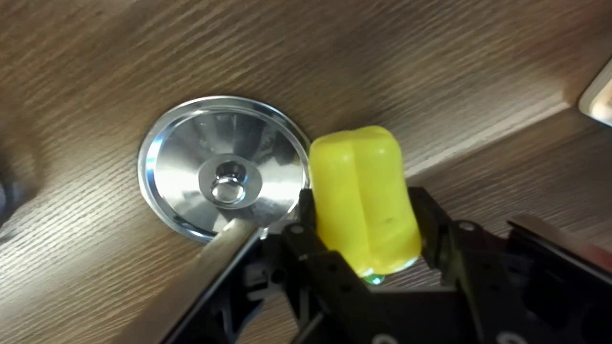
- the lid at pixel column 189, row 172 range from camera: 19.7 centimeters
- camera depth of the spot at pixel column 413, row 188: 16.3 centimeters
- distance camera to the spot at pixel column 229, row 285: 9.7 centimeters
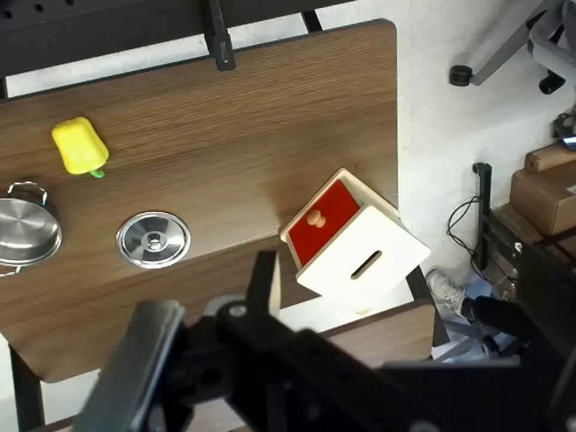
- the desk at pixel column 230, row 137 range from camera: 57.4 centimeters
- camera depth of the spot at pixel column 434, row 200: 150.1 centimeters
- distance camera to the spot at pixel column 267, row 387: 9.6 centimeters
